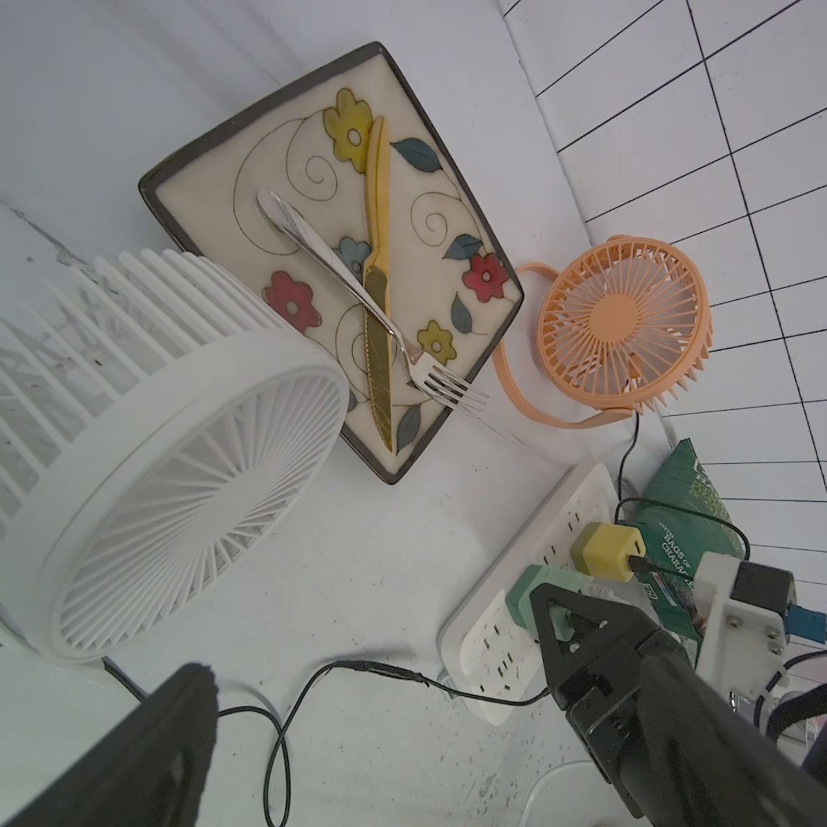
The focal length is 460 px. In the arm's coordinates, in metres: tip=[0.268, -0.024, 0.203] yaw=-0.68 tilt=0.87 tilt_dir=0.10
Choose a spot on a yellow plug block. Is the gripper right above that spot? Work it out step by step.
Yellow plug block: pixel (607, 544)
Where the gripper would land: (222, 576)
Gap right in the image ≈ 0.315 m
Gap up in the image ≈ -0.023 m (measured in the arm's xy plane; from this camera angle, the point appears above the landing spot)
Image right, in the arm's axes = (cos(yaw), sin(yaw)) = (cos(-0.68), sin(-0.68)) = (0.778, -0.629)
Image up, in the arm's axes = (-sin(yaw), cos(yaw)) = (0.629, 0.778)
Move = gap right × image right + gap up × image up = 0.315 × (0.778, -0.629) + (-0.023) × (0.629, 0.778) = (0.231, -0.216) m
Target = tip + move = (0.268, -0.024) + (0.231, -0.216) = (0.499, -0.240) m
Distance to move = √(0.231² + (-0.216)²) = 0.316 m
Lined up (within 0.02 m)? 0.316 ≥ 0.02, so no
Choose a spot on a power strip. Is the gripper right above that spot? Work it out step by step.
Power strip: pixel (488, 650)
Where the gripper would land: (222, 576)
Gap right in the image ≈ 0.217 m
Gap up in the image ≈ -0.091 m
Image right, in the arm's axes = (cos(yaw), sin(yaw)) = (cos(-0.68), sin(-0.68)) = (0.778, -0.629)
Image up, in the arm's axes = (-sin(yaw), cos(yaw)) = (0.629, 0.778)
Move = gap right × image right + gap up × image up = 0.217 × (0.778, -0.629) + (-0.091) × (0.629, 0.778) = (0.112, -0.207) m
Target = tip + move = (0.268, -0.024) + (0.112, -0.207) = (0.380, -0.231) m
Distance to move = √(0.112² + (-0.207)²) = 0.235 m
Lined up (within 0.02 m)? 0.235 ≥ 0.02, so no
